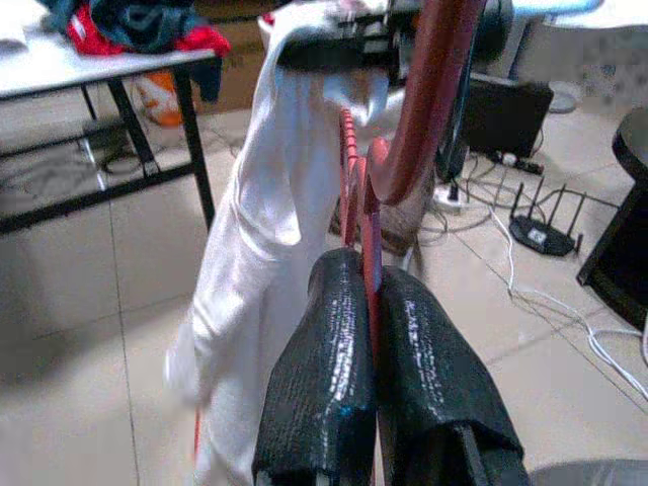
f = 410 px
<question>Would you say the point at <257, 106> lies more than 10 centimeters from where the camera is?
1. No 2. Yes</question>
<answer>2. Yes</answer>
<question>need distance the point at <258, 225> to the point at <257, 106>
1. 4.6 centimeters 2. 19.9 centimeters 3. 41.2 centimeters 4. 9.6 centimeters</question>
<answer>4. 9.6 centimeters</answer>
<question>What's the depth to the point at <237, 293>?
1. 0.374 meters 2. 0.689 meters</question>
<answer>1. 0.374 meters</answer>
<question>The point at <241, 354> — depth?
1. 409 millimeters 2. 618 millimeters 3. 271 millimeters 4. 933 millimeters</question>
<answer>1. 409 millimeters</answer>
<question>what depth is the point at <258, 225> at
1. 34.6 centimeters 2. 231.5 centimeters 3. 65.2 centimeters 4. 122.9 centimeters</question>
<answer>1. 34.6 centimeters</answer>
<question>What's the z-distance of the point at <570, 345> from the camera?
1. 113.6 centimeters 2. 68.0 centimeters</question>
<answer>1. 113.6 centimeters</answer>
